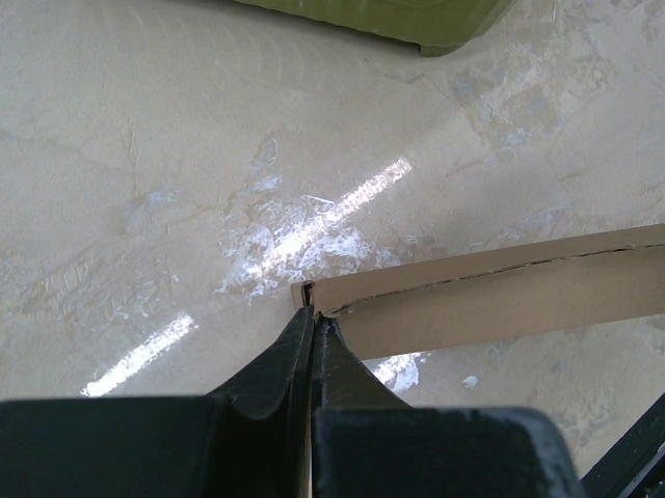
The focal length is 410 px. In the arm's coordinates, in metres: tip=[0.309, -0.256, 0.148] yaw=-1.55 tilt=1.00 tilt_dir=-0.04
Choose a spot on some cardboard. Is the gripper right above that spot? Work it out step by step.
Cardboard: at (515, 291)
Going straight down, the gripper lands at: (305, 318)
Error right in the picture ≈ 0.085 m
Error up in the picture ≈ 0.011 m
Picture right, in the arm's axes = (cos(yaw), sin(yaw)) = (cos(-1.55), sin(-1.55)) = (0.021, -1.000)
Picture up, in the arm's axes = (-sin(yaw), cos(yaw)) = (1.000, 0.021)
Move = error right × picture right + error up × picture up = 0.085 × (0.021, -1.000) + 0.011 × (1.000, 0.021) = (0.013, -0.085) m
Goal = tip + move = (0.309, -0.256) + (0.013, -0.085) = (0.322, -0.341) m
Length of the move = √(0.013² + (-0.085)²) = 0.086 m
Lined up (within 0.02 m)? 0.086 ≥ 0.02, so no
